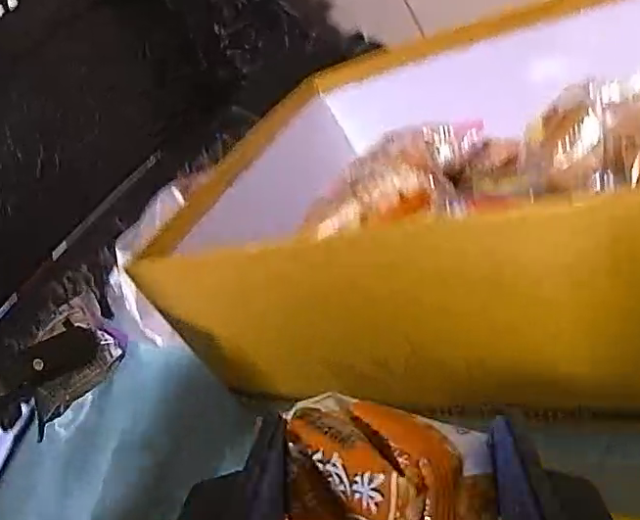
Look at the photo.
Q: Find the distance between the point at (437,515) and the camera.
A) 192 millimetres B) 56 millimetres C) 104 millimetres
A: C
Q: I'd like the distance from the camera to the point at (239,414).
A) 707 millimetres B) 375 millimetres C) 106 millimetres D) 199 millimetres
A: B
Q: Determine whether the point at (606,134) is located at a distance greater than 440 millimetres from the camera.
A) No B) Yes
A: A
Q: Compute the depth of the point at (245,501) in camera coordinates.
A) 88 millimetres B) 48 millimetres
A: A
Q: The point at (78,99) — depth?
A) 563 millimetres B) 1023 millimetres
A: A
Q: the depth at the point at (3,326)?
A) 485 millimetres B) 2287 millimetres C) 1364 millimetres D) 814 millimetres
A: A
